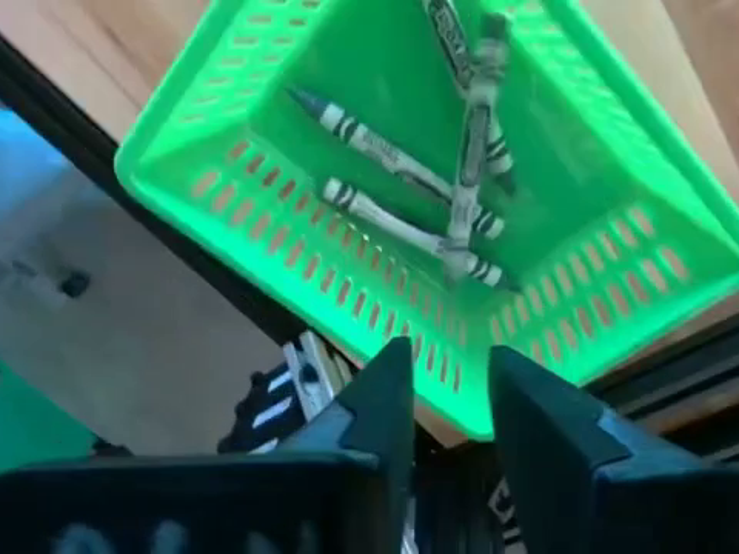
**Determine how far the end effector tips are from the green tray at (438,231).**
The gap is 9.6 centimeters.

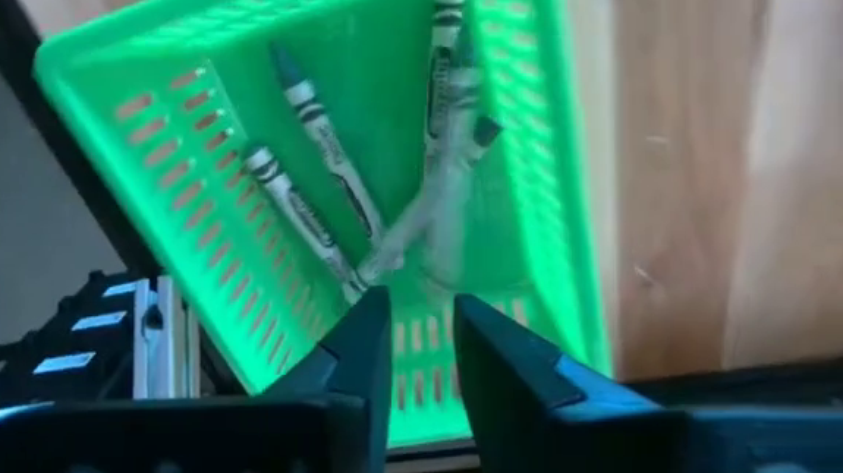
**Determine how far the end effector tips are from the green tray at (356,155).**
The gap is 8.2 centimeters.

